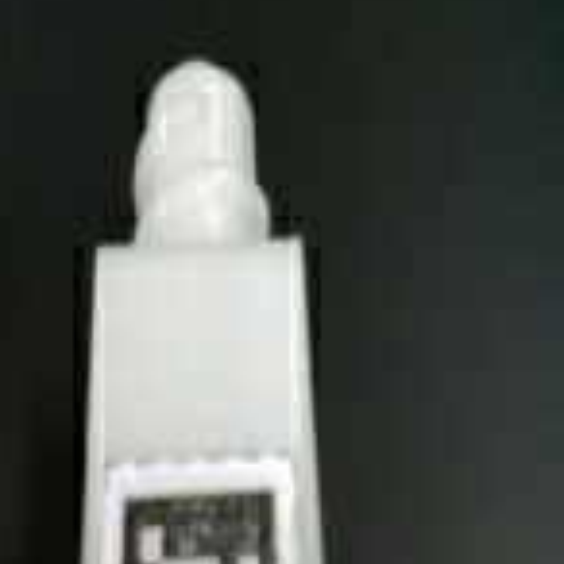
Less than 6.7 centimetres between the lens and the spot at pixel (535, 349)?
no
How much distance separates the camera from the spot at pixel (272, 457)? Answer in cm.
about 8.0 centimetres
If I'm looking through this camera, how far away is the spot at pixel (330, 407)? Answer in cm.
about 11.6 centimetres
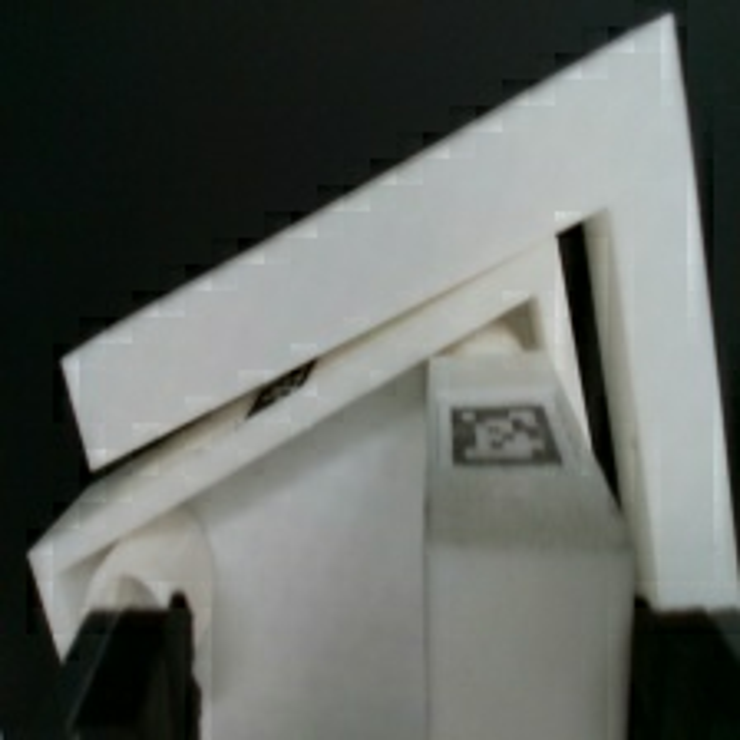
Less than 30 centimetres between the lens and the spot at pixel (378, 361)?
yes
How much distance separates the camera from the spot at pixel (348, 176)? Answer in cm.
about 16.1 centimetres
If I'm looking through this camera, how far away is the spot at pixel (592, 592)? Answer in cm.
about 8.3 centimetres
